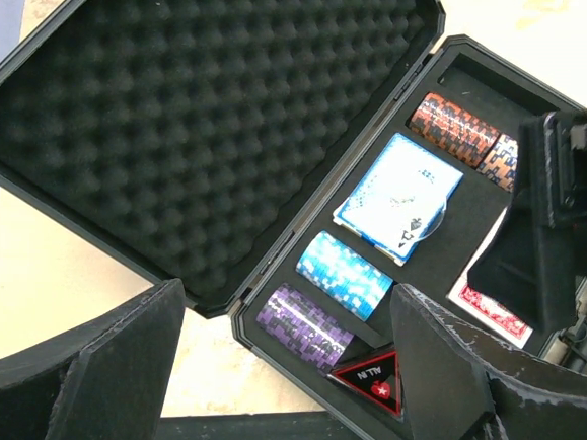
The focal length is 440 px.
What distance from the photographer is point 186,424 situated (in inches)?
15.31

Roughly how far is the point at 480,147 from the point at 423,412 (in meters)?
0.290

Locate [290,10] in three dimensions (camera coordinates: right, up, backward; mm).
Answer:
(-2, 157, -327)

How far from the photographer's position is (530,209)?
8.03 inches

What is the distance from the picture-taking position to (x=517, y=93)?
38.6 centimetres

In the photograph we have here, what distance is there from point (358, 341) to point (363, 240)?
0.078 meters

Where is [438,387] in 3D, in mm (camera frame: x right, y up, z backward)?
(32, -37, -94)

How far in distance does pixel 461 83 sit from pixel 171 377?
37.4 centimetres

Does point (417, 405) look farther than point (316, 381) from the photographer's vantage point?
No

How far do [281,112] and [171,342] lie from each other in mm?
241

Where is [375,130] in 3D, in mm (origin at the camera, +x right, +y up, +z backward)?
(71, 77, -376)

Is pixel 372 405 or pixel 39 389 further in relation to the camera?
pixel 372 405

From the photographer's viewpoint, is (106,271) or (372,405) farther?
(106,271)

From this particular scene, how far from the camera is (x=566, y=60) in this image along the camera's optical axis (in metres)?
0.439

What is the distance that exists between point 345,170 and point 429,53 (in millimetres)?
142

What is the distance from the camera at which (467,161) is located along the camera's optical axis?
358 millimetres

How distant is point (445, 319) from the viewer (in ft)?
0.346

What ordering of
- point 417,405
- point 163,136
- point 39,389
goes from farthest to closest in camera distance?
point 163,136 → point 417,405 → point 39,389

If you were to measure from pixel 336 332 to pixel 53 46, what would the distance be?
0.255 meters

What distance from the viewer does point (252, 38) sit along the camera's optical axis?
1.037 feet

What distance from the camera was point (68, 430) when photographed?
0.077m

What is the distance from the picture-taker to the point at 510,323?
12.68 inches

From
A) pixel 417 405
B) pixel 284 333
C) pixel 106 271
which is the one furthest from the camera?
pixel 106 271
